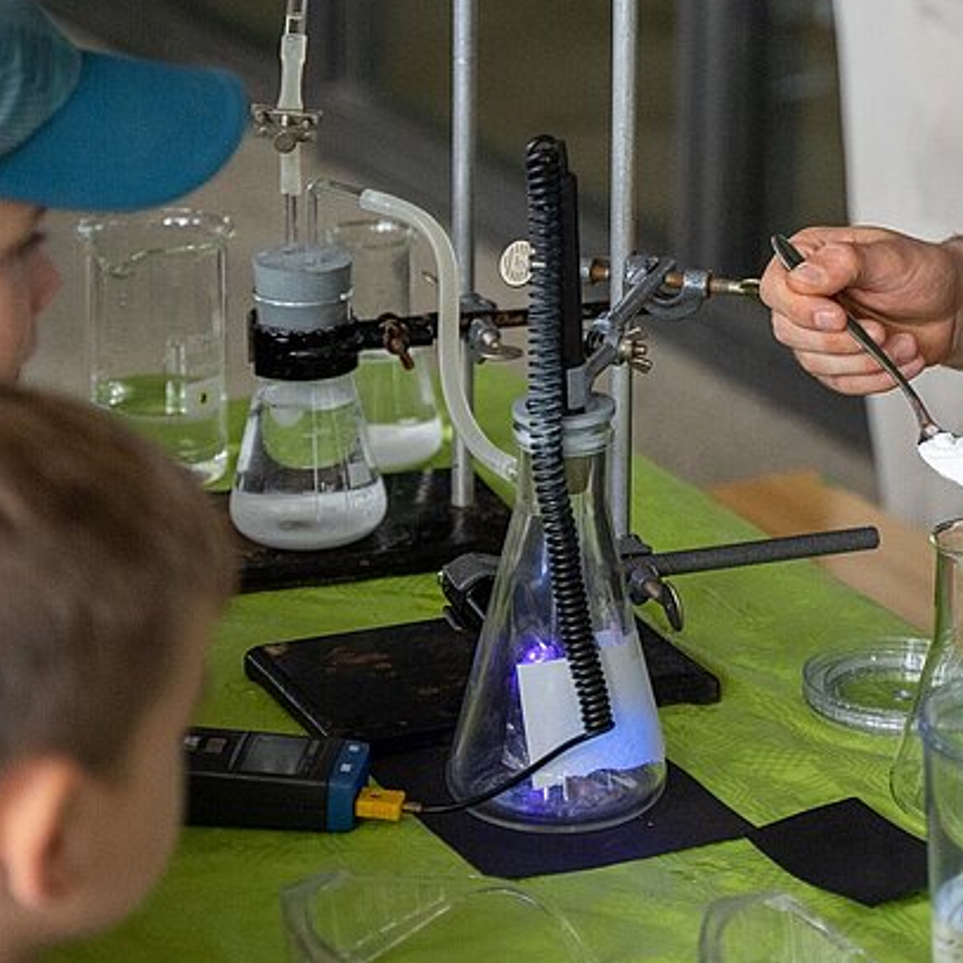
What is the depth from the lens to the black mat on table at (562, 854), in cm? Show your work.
Edge pixels: (378, 781), (737, 813)
True size across the view: about 18.1 cm
Size in the image = sqrt((737 - 378)^2 + (813 - 781)^2) = 360 px
Focal length: about 2600 px
Depth = focal length * true size / size in the image = 2600 * 18.1 / 360 = 130.7 cm
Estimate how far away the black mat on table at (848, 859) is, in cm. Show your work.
Edge pixels: (747, 836), (926, 889)
True size across the view: about 9.3 cm
Size in the image = sqrt((926 - 747)^2 + (889 - 836)^2) = 187 px
Depth = focal length * true size / size in the image = 2600 * 9.3 / 187 = 129.3 cm
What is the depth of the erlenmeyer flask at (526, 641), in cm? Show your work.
Edge pixels: (575, 402), (575, 832)
True size across the view: about 21.7 cm
Size in the image = 832 - 402 = 430 px
Depth = focal length * true size / size in the image = 2600 * 21.7 / 430 = 131.2 cm
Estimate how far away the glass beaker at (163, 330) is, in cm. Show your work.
Edge pixels: (205, 210), (205, 484)
True size across the view: about 18.1 cm
Size in the image = 484 - 210 = 274 px
Depth = focal length * true size / size in the image = 2600 * 18.1 / 274 = 171.8 cm
